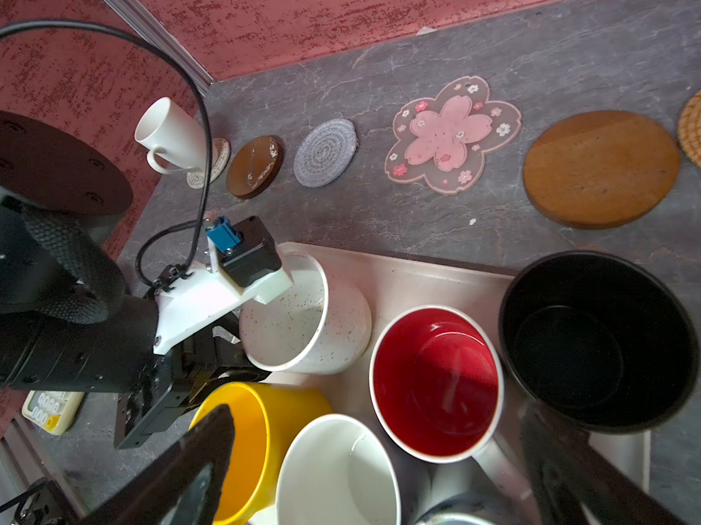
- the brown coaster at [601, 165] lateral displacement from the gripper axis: right: 19.5 centimeters
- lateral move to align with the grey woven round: left: 6.4 centimeters
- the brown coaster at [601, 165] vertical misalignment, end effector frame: up: 4.1 centimeters
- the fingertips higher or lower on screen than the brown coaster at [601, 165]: lower
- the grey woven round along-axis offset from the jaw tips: 38.3 centimeters
